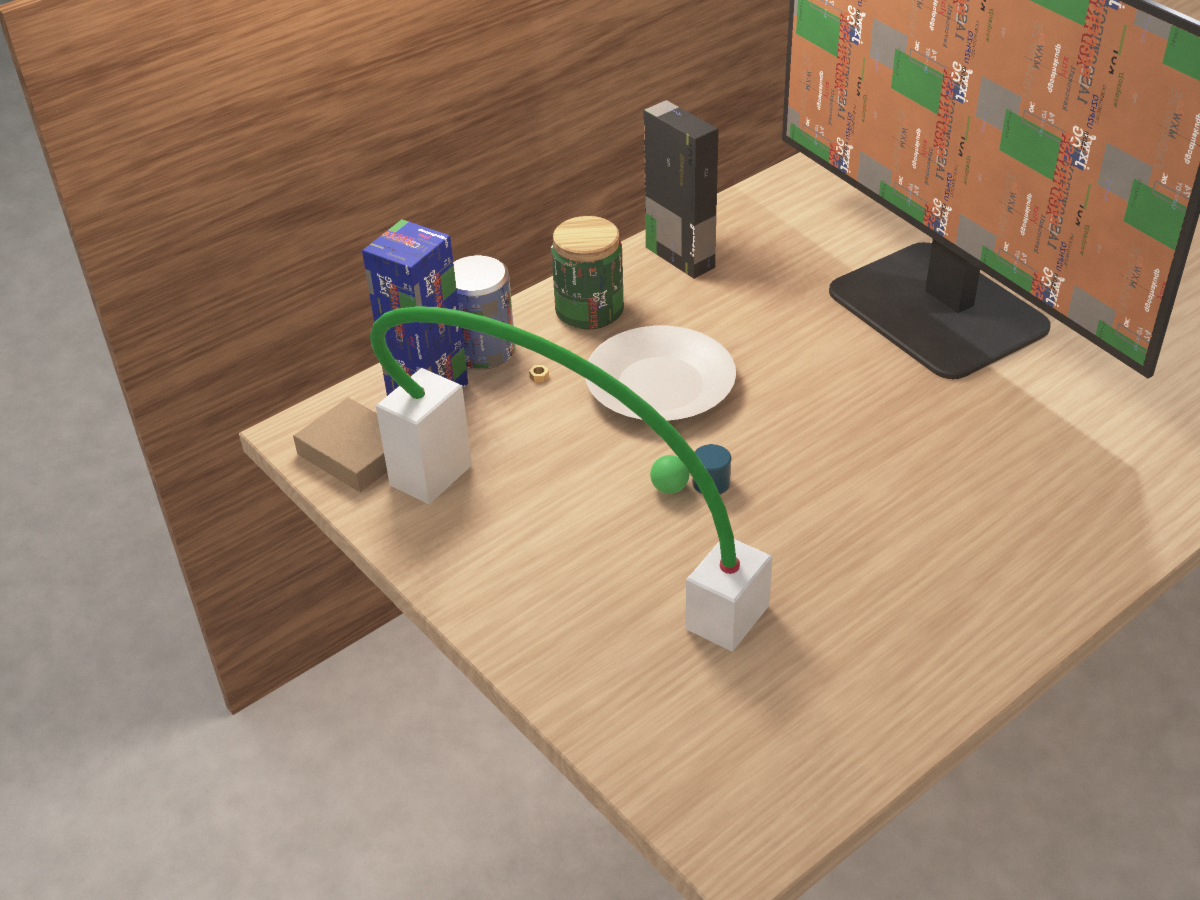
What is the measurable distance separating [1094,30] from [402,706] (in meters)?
1.479

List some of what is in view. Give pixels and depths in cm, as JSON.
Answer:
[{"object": "box", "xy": [345, 444], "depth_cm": 151.3}, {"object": "jar", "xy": [587, 272], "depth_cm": 163.0}]

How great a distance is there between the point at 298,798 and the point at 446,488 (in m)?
0.900

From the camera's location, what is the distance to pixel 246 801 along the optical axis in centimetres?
219.0

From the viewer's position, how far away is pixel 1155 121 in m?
1.315

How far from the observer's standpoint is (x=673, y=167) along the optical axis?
5.536 feet

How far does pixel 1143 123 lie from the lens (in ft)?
4.355

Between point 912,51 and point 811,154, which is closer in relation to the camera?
point 912,51

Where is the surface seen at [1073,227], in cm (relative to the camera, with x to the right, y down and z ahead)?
(47.5, -22.3, 145.3)

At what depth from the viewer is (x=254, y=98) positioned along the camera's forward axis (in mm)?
1765

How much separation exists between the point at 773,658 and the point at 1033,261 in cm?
52.9

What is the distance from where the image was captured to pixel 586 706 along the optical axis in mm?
1284

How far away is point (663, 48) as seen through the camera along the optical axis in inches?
85.72

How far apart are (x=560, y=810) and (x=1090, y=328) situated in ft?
3.601

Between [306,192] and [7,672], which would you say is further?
[7,672]

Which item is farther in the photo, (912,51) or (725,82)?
(725,82)

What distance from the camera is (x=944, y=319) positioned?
1.667 meters

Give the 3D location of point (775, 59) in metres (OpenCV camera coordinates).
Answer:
(0.285, -0.635, 2.357)
